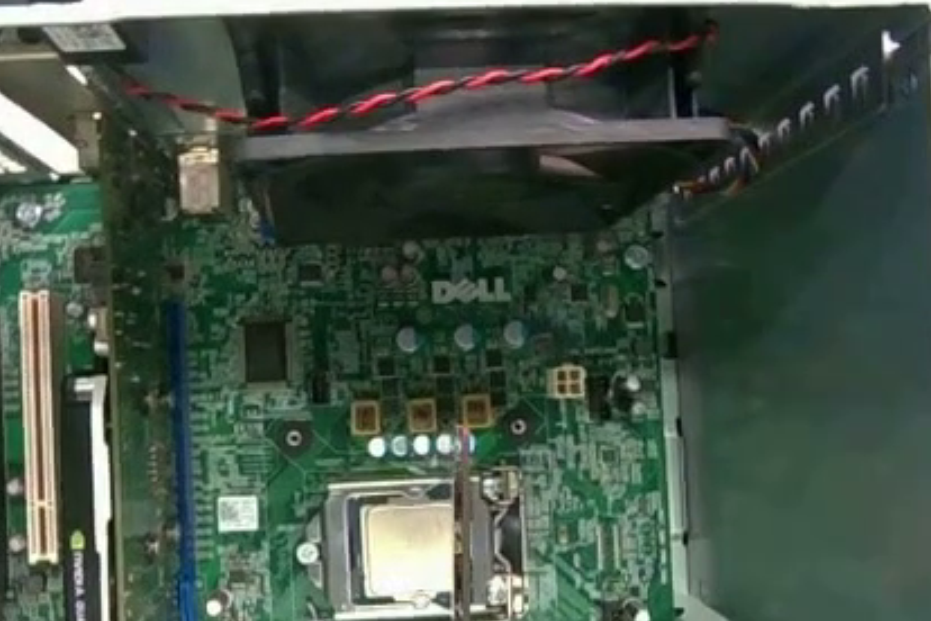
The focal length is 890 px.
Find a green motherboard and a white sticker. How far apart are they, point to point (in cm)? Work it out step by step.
Green motherboard: pixel (205, 433), depth ≈ 29.5 cm
White sticker: pixel (86, 39), depth ≈ 15.1 cm
Offset across the image ≈ 7.9 cm
Depth offset = 29.5 - 15.1 = 14.4 cm
Straight-line distance = √(offset across the image² + depth offset²) = √(7.9² + 14.4²) = 16.4 cm
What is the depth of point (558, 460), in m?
0.30
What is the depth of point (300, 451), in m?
0.30
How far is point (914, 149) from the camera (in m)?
0.17
